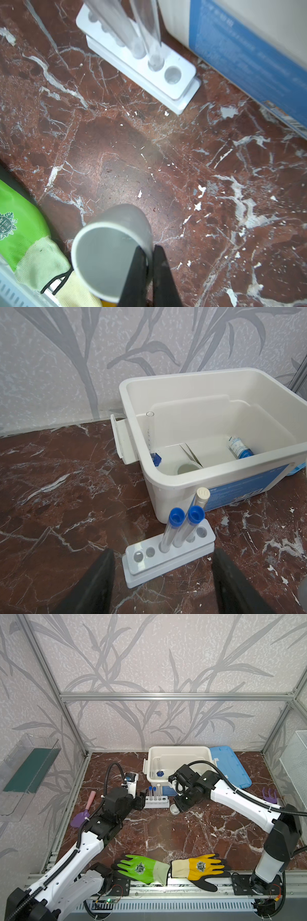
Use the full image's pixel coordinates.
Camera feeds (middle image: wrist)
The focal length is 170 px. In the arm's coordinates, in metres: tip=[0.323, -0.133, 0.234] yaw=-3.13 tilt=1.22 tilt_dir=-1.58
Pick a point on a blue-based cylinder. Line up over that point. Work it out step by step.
Blue-based cylinder: at (150, 431)
Spot straight below the gripper: (151, 607)
Error right in the picture ≈ -0.016 m
Error up in the picture ≈ 0.261 m
Picture right, in the arm's axes = (cos(yaw), sin(yaw)) = (cos(-3.13), sin(-3.13)) = (-1.000, -0.012)
Picture up, in the arm's axes = (-sin(yaw), cos(yaw)) = (0.012, -1.000)
Move = error right × picture right + error up × picture up = -0.016 × (-1.000, -0.012) + 0.261 × (0.012, -1.000) = (0.019, -0.261) m
New position = tip + move = (0.323, -0.133) + (0.019, -0.261) = (0.342, -0.394) m
Distance to move = √(0.019² + (-0.261)²) = 0.262 m
Lined up before the move (within 0.02 m)? 0.262 ≥ 0.02, so no
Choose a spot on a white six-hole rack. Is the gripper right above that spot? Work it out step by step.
White six-hole rack: at (169, 552)
Spot straight below the gripper: (151, 607)
Error right in the picture ≈ 0.023 m
Error up in the picture ≈ 0.056 m
Picture right, in the arm's axes = (cos(yaw), sin(yaw)) = (cos(-3.13), sin(-3.13)) = (-1.000, -0.012)
Picture up, in the arm's axes = (-sin(yaw), cos(yaw)) = (0.012, -1.000)
Move = error right × picture right + error up × picture up = 0.023 × (-1.000, -0.012) + 0.056 × (0.012, -1.000) = (-0.022, -0.056) m
New position = tip + move = (0.323, -0.133) + (-0.022, -0.056) = (0.301, -0.189) m
Distance to move = √((-0.022)² + (-0.056)²) = 0.060 m
Lined up (within 0.02 m)? 0.060 ≥ 0.02, so no
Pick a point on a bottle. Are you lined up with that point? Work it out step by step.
Bottle: at (239, 446)
Spot straight below the gripper: (151, 607)
Error right in the picture ≈ 0.210 m
Error up in the picture ≈ 0.297 m
Picture right, in the arm's axes = (cos(yaw), sin(yaw)) = (cos(-3.13), sin(-3.13)) = (-1.000, -0.012)
Picture up, in the arm's axes = (-sin(yaw), cos(yaw)) = (0.012, -1.000)
Move = error right × picture right + error up × picture up = 0.210 × (-1.000, -0.012) + 0.297 × (0.012, -1.000) = (-0.206, -0.300) m
New position = tip + move = (0.323, -0.133) + (-0.206, -0.300) = (0.117, -0.433) m
Distance to move = √((-0.206)² + (-0.300)²) = 0.364 m
Lined up (within 0.02 m)? 0.364 ≥ 0.02, so no
